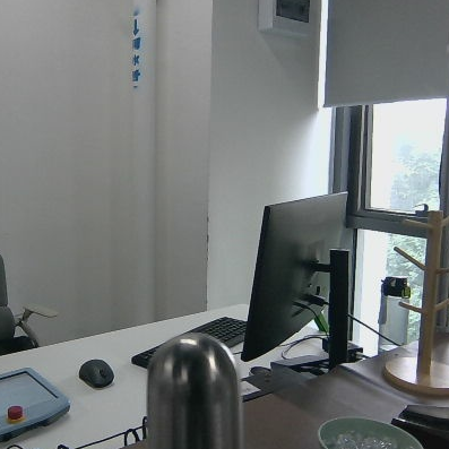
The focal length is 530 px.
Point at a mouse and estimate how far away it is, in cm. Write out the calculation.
Position in the image: (96, 371)
Edge pixels: (78, 373), (113, 373)
Size in the image = 113 - 78 = 35 px
Physical size: about 8.7 cm
Depth = focal length * physical size / size in the image = 530 * 8.7 / 35 = 131.7 cm
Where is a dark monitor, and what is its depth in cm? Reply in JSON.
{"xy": [299, 270], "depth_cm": 116.9}
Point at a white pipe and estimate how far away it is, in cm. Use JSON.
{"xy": [144, 111], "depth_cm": 277.5}
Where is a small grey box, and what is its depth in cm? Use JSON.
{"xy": [288, 5], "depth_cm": 271.5}
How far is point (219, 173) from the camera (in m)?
2.55
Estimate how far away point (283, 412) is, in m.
0.91
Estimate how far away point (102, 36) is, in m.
2.93
